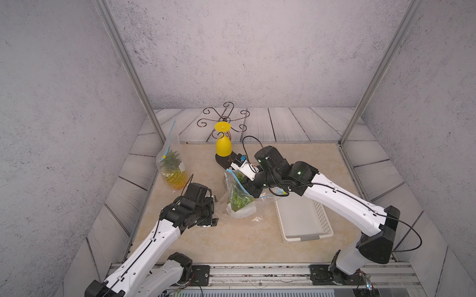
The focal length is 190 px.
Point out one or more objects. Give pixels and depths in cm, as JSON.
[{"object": "aluminium mounting rail", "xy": [205, 277], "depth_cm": 74.0}, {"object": "yellow plastic wine glass", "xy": [223, 144], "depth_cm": 91.9}, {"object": "copper wire glass stand", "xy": [225, 159], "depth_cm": 111.8}, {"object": "white perforated plastic basket", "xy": [300, 218], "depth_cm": 87.8}]
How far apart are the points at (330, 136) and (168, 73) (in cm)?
103.8
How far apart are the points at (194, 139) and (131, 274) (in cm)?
93.4
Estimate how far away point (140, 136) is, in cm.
99.4
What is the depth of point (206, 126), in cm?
85.5
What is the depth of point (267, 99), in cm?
104.5
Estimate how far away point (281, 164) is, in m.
0.53
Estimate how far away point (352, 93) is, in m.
1.00
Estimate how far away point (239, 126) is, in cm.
85.1
